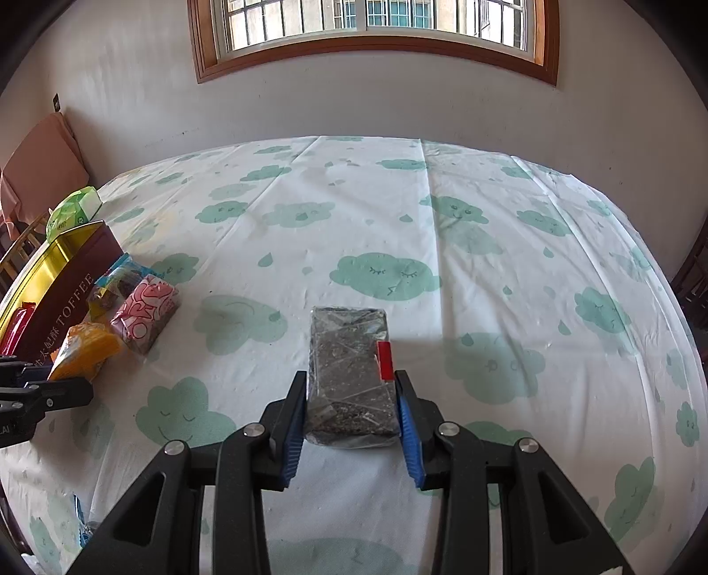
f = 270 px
**Question:** Is the point at (175, 435) nearer than 28 centimetres to the camera or not?
A: No
B: Yes
**Answer:** B

**Question:** Is the point at (559, 365) nearer than 30 centimetres to the camera or not?
A: Yes
B: No
**Answer:** A

**Question:** Is the point at (378, 468) nearer than 7 centimetres to the camera or not?
A: No
B: Yes
**Answer:** A

**Question:** Is the point at (437, 147) nearer than 80 centimetres to the camera or not?
A: No
B: Yes
**Answer:** B

**Question:** Is the point at (168, 216) nearer than 21 centimetres to the camera or not?
A: Yes
B: No
**Answer:** B

**Question:** Is the point at (269, 387) nearer than 10 centimetres to the camera or not?
A: Yes
B: No
**Answer:** B

**Question:** From this vantage point, how far off is the point at (340, 347)?
A: 21.5 centimetres
B: 11.4 centimetres
**Answer:** B

**Question:** distance from the point at (437, 147) to the point at (378, 468)?
A: 85.2 centimetres
B: 23.1 centimetres
C: 44.3 centimetres
**Answer:** C

